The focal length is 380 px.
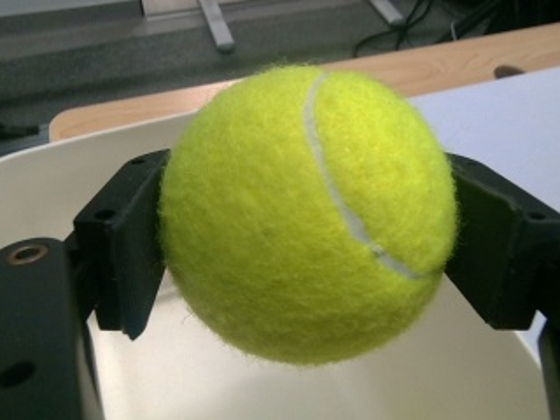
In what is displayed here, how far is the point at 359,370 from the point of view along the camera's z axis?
0.249 m

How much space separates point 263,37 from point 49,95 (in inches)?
33.34

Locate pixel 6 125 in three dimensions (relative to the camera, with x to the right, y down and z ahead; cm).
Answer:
(-89.1, -27.6, 121.0)

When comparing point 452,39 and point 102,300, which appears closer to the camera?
point 102,300

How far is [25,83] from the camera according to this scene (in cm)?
132.3

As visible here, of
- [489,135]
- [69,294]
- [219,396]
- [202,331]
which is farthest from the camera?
[489,135]

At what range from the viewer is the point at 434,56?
19.66 inches

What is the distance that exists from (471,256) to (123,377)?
23.3 cm

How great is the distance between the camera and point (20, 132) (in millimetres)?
1210

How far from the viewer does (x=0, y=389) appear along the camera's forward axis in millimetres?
46

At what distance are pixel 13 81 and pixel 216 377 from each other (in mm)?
1512

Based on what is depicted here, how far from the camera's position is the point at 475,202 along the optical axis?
88 millimetres

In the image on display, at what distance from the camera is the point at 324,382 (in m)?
0.253

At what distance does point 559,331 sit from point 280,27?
1.763m

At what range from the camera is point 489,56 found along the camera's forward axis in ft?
1.685

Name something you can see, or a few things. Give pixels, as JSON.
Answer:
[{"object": "ball", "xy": [307, 210]}]

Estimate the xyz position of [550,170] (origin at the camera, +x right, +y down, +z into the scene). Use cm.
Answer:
(26.8, -3.9, 37.8)

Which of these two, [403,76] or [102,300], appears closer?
[102,300]
